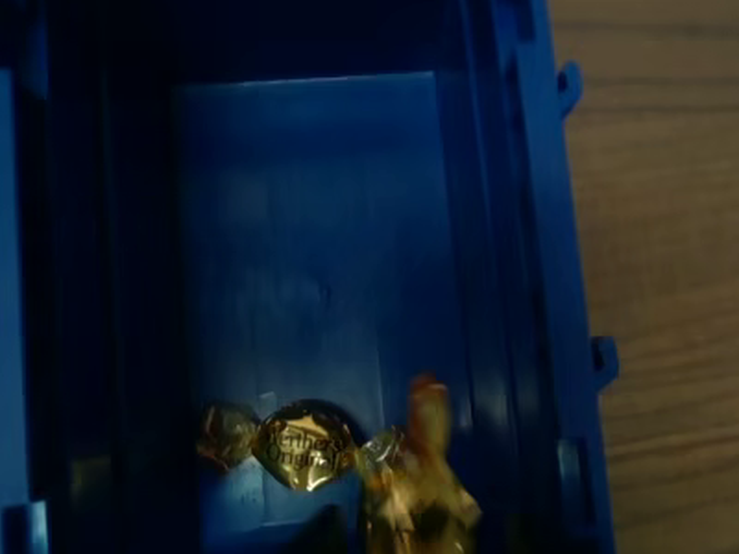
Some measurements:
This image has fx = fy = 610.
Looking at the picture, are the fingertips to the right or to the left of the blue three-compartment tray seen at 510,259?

left

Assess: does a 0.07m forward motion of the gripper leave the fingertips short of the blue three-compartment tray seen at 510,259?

no

